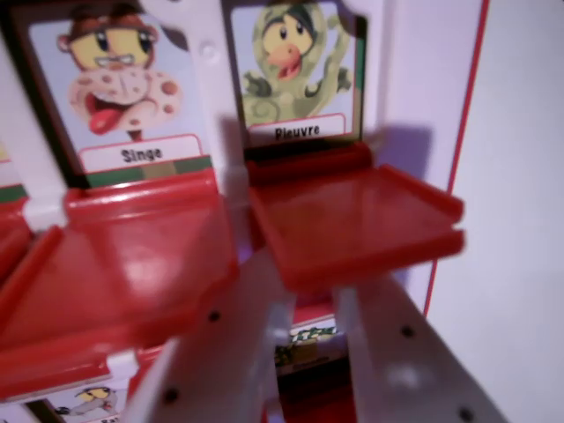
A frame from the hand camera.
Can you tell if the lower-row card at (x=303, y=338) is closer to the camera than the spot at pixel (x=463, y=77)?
no
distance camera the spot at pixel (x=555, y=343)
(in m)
0.136 m
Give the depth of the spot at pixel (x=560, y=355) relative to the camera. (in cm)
13.7 cm
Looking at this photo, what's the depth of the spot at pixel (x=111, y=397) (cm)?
8.6 cm
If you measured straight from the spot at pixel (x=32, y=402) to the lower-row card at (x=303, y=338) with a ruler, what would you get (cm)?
7.4 cm
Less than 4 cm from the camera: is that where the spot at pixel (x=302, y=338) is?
no
